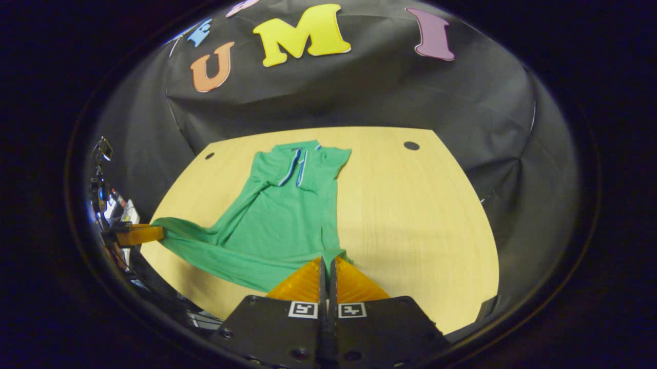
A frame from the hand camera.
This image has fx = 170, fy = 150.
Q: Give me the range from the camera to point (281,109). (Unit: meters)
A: Around 0.595 meters
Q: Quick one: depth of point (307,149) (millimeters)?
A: Around 519 millimeters
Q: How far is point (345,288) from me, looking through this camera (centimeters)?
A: Around 8.8 centimeters
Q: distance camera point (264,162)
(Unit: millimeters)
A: Around 482 millimeters
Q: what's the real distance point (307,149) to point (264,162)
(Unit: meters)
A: Around 0.146 meters
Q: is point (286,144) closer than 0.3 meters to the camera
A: No
